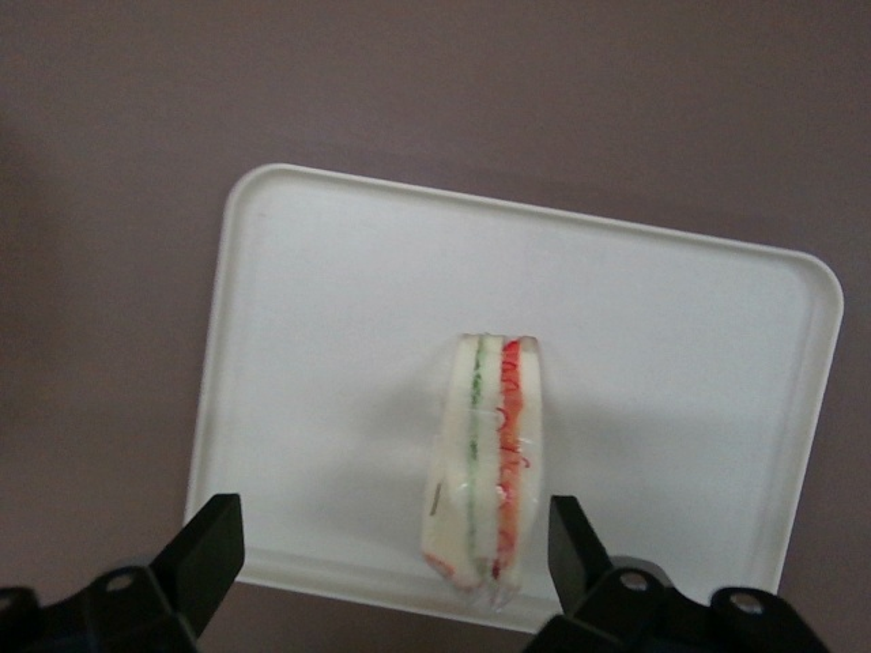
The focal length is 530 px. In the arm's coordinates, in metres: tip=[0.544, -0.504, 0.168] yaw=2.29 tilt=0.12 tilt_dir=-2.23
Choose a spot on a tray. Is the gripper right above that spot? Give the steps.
Tray: at (687, 343)
Spot straight below the gripper: (424, 404)
Error right in the picture ~ 0.161 m
Error up in the picture ~ 0.037 m
Picture right, in the arm's axes = (cos(yaw), sin(yaw)) = (cos(2.29), sin(2.29)) = (-0.659, 0.752)
Picture up, in the arm's axes = (-sin(yaw), cos(yaw)) = (-0.752, -0.659)
Move = error right * picture right + error up * picture up = 0.161 * (-0.659, 0.752) + 0.037 * (-0.752, -0.659) = (-0.134, 0.097) m
Goal = tip + move = (0.544, -0.504) + (-0.134, 0.097) = (0.410, -0.407) m
Length of the move = sqrt((-0.134)**2 + 0.097**2) = 0.165 m
Lined up (within 0.02 m)? 0.165 >= 0.02, so no
